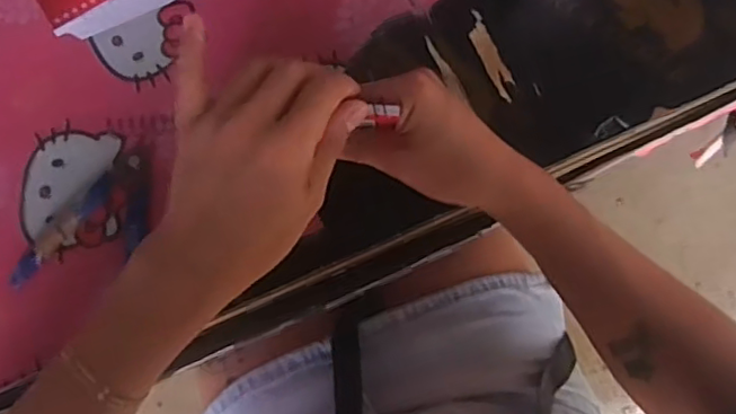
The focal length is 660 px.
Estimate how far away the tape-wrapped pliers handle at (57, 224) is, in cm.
43.7
